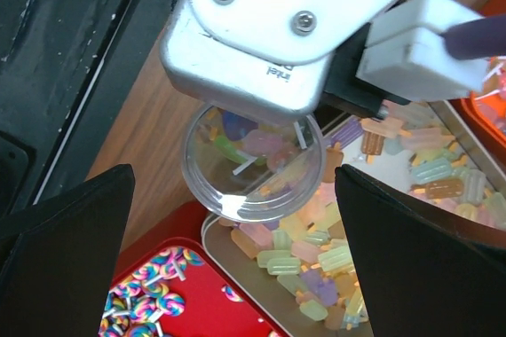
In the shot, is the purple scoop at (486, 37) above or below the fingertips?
above
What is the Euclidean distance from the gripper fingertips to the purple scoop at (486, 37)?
0.107 metres
